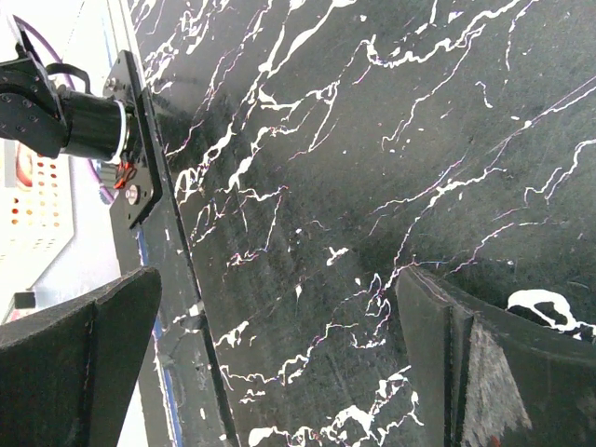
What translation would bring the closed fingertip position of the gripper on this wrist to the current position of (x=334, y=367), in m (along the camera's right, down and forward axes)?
(0.026, 0.056, 0.060)

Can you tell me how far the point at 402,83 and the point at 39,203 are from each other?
526mm

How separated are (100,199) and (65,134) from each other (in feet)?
0.46

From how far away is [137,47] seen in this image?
431 mm

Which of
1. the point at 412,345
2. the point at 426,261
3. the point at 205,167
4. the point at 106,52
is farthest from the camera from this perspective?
the point at 106,52

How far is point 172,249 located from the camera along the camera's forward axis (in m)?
0.35

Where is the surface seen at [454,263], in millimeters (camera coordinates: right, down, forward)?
(65, 17, 167)

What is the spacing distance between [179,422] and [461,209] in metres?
0.28

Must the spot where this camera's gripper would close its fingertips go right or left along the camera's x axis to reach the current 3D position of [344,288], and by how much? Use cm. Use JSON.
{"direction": "right", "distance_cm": 3.1}

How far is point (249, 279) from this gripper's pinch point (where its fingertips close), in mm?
120

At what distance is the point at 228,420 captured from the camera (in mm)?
273

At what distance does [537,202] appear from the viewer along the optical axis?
0.481ft

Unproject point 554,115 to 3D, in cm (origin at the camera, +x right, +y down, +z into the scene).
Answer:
(9.3, -3.9, 14.4)

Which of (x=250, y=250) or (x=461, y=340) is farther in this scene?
(x=250, y=250)

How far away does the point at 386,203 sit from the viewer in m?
0.19

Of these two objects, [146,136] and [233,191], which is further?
[146,136]

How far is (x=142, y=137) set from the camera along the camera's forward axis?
39.1 cm

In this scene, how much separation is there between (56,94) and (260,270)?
10.32 inches

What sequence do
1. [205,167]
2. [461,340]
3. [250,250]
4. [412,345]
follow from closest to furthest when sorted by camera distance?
[461,340] → [412,345] → [250,250] → [205,167]

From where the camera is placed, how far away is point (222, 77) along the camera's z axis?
306mm

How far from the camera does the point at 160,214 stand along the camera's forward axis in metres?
0.37

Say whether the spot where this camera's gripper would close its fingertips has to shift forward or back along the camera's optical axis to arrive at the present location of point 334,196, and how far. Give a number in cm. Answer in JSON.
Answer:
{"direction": "forward", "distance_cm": 6.8}

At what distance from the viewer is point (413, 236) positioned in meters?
0.18

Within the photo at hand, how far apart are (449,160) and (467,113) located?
0.81 inches

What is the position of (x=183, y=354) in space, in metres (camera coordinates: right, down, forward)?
(-0.091, 0.104, 0.321)

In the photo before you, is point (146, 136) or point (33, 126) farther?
point (146, 136)
